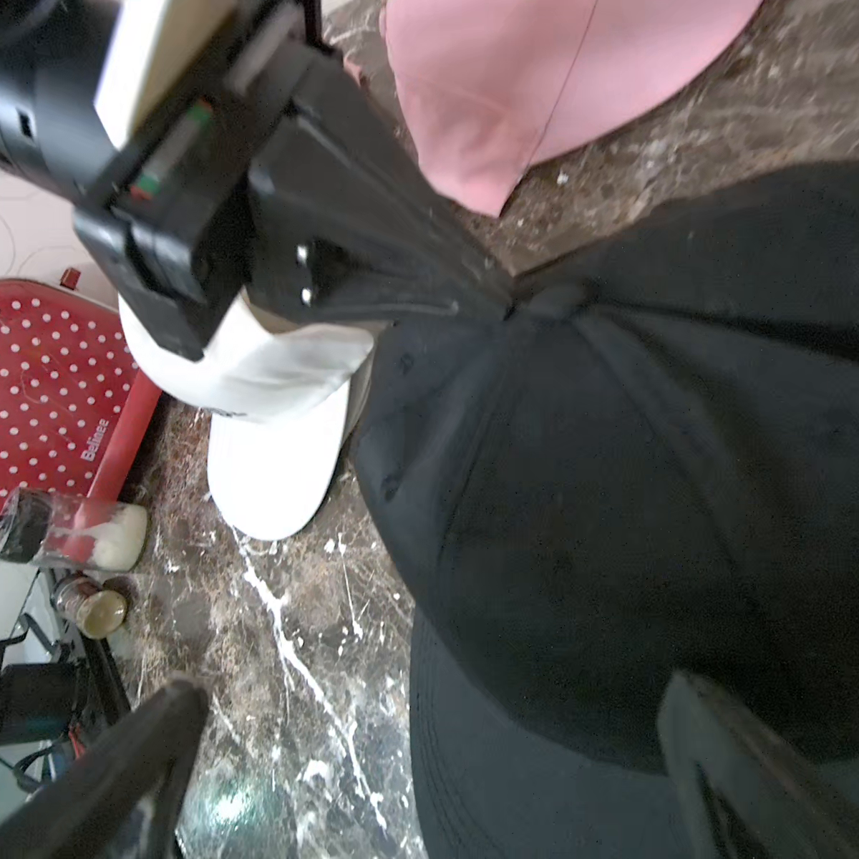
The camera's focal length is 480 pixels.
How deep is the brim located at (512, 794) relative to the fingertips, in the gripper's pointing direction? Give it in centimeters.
4.2
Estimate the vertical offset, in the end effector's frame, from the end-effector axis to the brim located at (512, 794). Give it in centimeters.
10.8 down
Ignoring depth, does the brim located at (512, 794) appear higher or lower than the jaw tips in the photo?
lower
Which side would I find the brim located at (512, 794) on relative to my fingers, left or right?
right
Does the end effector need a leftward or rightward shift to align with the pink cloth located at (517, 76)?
right
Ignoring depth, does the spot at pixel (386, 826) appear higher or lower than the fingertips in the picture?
lower
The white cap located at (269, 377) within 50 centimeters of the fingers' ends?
yes
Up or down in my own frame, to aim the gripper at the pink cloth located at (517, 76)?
up
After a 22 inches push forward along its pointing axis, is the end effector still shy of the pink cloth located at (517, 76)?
no
